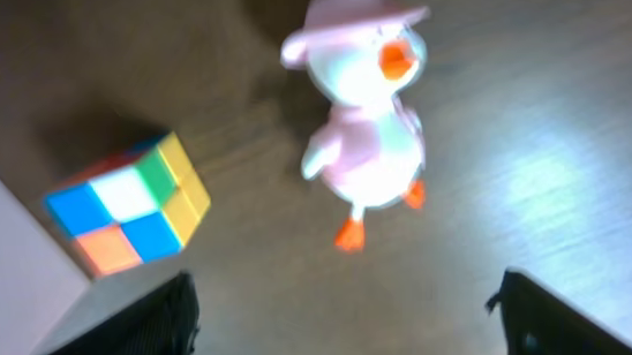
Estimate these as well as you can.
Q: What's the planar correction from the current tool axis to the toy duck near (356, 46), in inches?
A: It's 0.3 in right and 1.9 in up.
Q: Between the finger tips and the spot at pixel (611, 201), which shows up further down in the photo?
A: In the photo, the finger tips appear further down.
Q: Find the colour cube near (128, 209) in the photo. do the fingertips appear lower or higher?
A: In the photo, the fingertips appear lower than the colour cube near (128, 209).
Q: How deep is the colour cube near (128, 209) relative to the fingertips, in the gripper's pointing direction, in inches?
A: Roughly 3.2 in.
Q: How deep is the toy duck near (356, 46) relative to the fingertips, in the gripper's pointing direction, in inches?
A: Roughly 3.5 in.
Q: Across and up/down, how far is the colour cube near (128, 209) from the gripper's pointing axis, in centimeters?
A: Move 10.3 cm left and 2.7 cm down.
